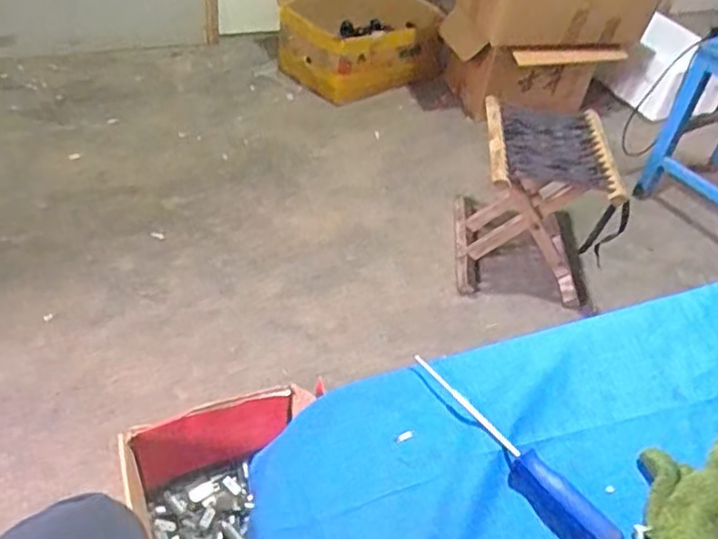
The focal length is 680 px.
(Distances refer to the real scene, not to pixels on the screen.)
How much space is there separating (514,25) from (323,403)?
5.251ft

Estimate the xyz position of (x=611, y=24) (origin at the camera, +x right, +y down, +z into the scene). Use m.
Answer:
(0.709, -0.688, 1.893)

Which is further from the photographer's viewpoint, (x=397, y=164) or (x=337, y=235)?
(x=397, y=164)

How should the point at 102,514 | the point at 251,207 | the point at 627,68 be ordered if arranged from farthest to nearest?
the point at 627,68, the point at 251,207, the point at 102,514

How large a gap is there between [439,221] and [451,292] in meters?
0.242

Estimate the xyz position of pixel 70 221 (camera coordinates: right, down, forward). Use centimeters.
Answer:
(-64.6, -10.7, 151.3)

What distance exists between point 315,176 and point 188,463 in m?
0.917

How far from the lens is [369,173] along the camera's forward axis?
1759 mm

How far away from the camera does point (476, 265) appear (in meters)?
1.531

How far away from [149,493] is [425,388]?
0.684 m

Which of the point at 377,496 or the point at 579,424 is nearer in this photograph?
the point at 377,496

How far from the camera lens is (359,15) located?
2.302 m

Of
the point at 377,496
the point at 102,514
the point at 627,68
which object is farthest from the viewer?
the point at 627,68

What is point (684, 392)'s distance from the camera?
1.659 feet

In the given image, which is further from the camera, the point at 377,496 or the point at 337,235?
the point at 337,235

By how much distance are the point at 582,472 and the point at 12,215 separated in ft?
4.675

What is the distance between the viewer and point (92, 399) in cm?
117.3

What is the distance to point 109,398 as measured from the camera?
1.179m

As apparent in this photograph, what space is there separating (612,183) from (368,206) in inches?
23.49

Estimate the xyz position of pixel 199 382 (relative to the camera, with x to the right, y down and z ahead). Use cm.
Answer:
(-28.9, 20.6, 122.6)

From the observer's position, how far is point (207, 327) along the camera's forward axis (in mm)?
1321

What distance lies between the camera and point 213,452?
1.008m

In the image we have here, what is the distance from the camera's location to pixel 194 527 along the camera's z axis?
3.291 feet
